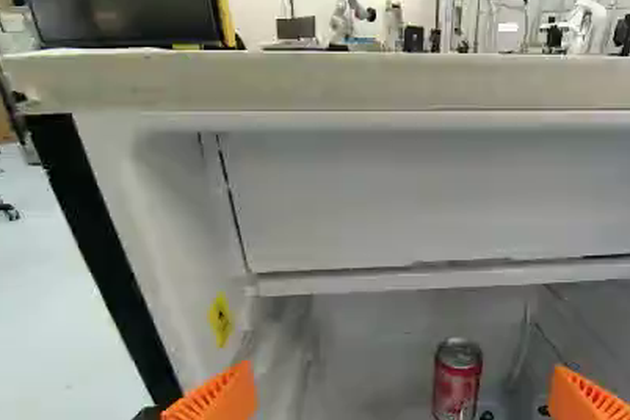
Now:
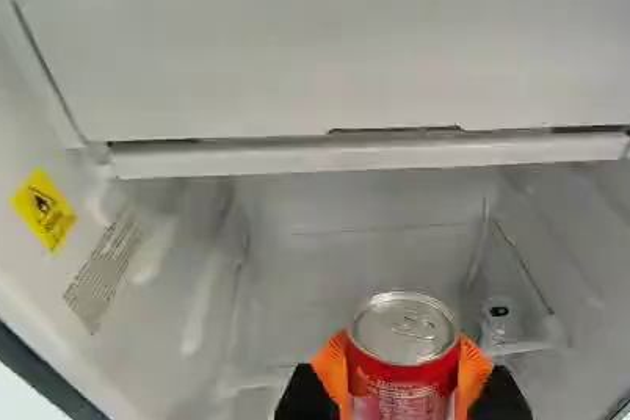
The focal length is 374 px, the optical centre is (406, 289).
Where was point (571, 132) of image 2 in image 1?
[599, 259]
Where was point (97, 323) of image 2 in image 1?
hidden
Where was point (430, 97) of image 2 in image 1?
[488, 239]
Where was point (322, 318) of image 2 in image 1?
[374, 415]
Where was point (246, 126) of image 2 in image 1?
[357, 260]
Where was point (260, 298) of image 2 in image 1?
[322, 393]
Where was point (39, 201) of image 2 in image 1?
[220, 313]
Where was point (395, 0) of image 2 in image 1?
[466, 183]
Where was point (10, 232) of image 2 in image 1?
[203, 334]
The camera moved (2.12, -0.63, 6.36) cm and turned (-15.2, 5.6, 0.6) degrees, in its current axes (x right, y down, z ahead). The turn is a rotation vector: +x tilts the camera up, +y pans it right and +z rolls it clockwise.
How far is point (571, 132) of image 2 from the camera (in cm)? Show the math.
In image 1: (599, 259)
Lens distortion: small
Without the rotation = (599, 259) rotated by (15.2, -5.6, -0.6) degrees = (563, 156)
Disparity in y = 156 - 132 = 24 px
Pixels from centre = 156 - 289 = -133 px
Depth = (focal length * move down - pixels from centre * move ahead) / disparity = (374 * (-0.63) - (-133) * 6.36) / 24 = (-235.62 - (-845.88)) / 24 = 610.26 / 24 = 25.4 cm
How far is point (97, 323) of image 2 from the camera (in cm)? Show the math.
In image 1: hidden, so can't triangulate
Depth: about 21.3 cm
